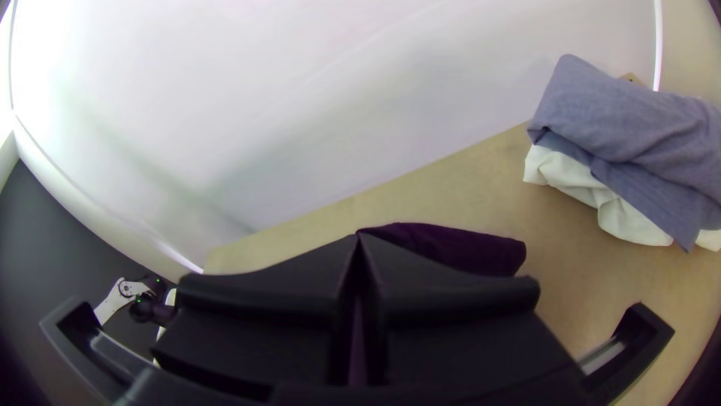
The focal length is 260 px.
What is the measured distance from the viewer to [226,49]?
353mm

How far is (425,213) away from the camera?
370 mm

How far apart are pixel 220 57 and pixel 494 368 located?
1.577ft

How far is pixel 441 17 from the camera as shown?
0.320 m

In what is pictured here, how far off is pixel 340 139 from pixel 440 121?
193mm

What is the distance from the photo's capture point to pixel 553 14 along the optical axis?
0.917ft

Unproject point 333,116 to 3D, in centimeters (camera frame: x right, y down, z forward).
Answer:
(-5.1, -10.1, 46.0)

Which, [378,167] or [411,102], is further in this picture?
[378,167]

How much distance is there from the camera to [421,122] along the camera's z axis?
46.0cm

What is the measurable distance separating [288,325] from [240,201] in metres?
0.694

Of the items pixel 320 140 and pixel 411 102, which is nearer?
pixel 411 102

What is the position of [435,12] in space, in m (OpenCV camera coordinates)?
(0.109, -0.235, 0.315)

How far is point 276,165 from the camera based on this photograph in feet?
1.808

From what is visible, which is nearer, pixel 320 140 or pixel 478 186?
pixel 478 186

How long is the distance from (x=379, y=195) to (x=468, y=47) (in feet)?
0.958

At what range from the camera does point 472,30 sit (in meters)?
0.329

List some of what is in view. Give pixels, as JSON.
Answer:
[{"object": "shirt", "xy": [458, 249]}]

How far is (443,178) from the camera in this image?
0.387 metres
